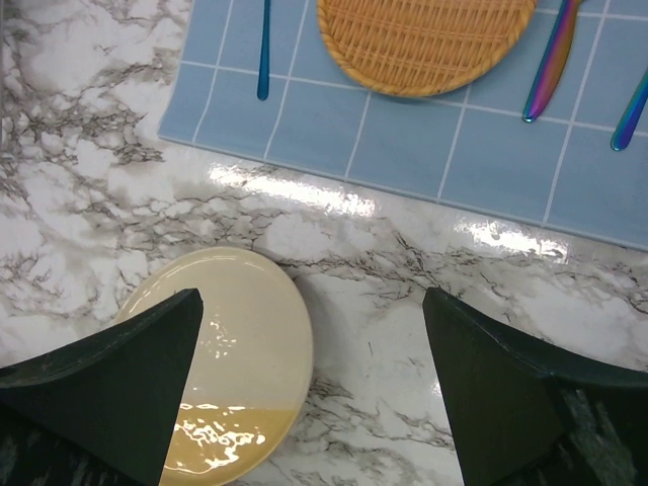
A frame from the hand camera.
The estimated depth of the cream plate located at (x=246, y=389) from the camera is 14.5 inches.
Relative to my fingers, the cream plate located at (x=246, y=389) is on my left.
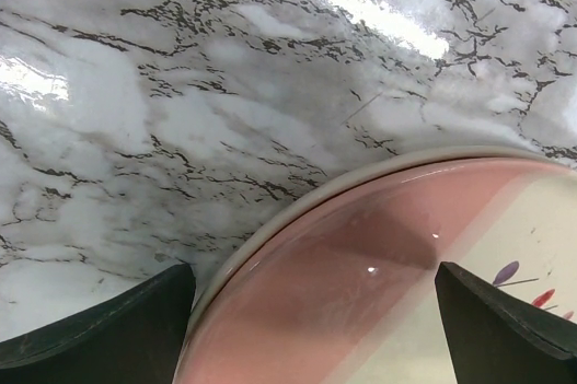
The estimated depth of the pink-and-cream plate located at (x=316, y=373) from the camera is 7.1 inches.
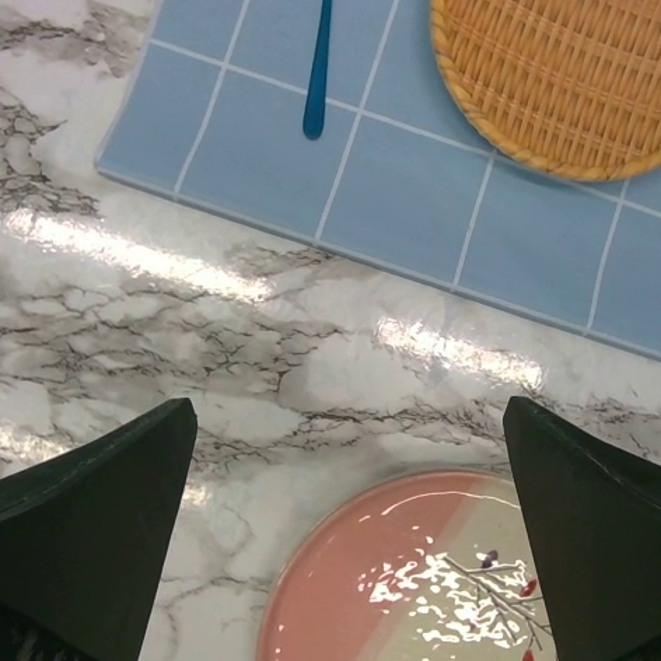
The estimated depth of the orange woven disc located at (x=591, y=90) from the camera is 12.4 inches.
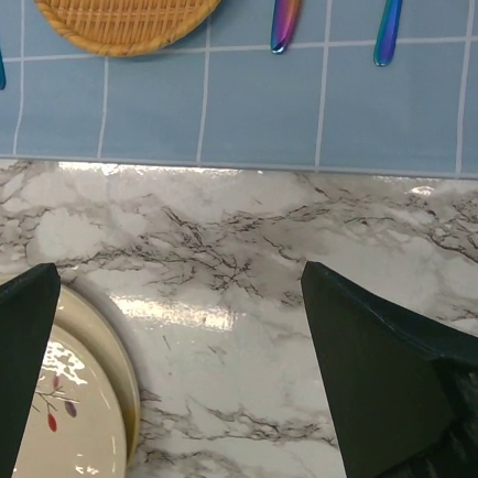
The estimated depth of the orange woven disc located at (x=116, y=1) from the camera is 12.4 inches.
